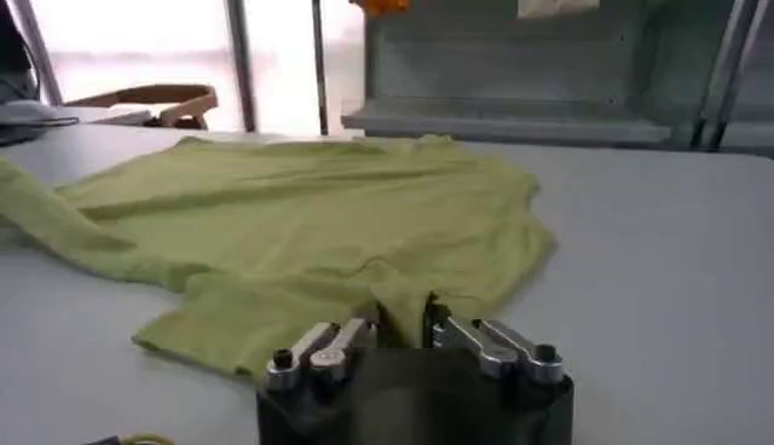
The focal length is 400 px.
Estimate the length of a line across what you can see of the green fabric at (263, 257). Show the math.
Real size: about 35.8 cm
Edge pixels: (61, 257), (543, 257)
Size in pixels = 543 - 61 = 482 px
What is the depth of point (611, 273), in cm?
27.2
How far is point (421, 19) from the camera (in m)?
1.394
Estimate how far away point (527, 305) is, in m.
0.242
